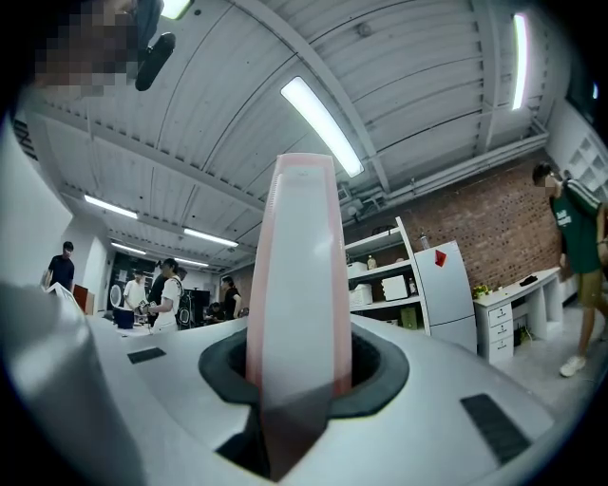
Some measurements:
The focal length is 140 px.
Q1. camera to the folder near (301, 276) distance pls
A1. Maybe 2.6 in.

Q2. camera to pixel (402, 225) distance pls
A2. Maybe 64.2 in.

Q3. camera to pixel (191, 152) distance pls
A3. Maybe 58.2 in.

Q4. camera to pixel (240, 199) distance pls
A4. Maybe 89.2 in.

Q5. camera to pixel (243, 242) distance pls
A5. Maybe 164.5 in.

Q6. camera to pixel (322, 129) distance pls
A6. Maybe 45.4 in.

